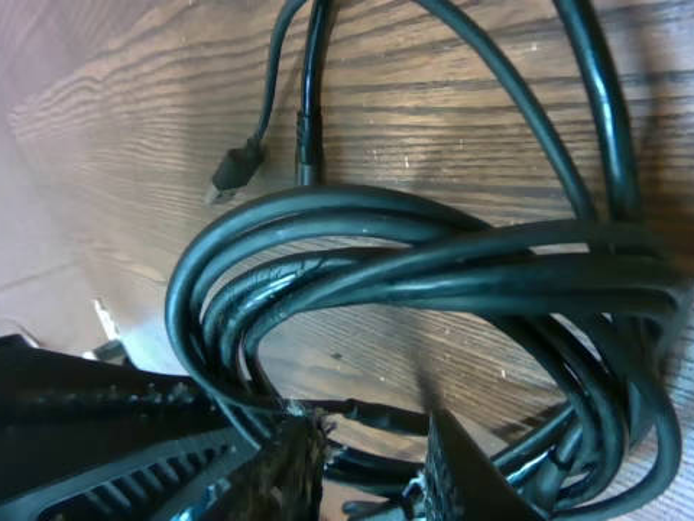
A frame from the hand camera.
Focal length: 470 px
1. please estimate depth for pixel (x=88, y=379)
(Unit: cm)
13.8 cm
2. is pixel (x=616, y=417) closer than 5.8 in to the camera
yes
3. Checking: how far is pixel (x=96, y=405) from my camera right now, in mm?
135 mm
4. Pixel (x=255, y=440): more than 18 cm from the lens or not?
no
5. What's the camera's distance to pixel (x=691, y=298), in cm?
8.7 cm
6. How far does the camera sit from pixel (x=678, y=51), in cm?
7.4 cm
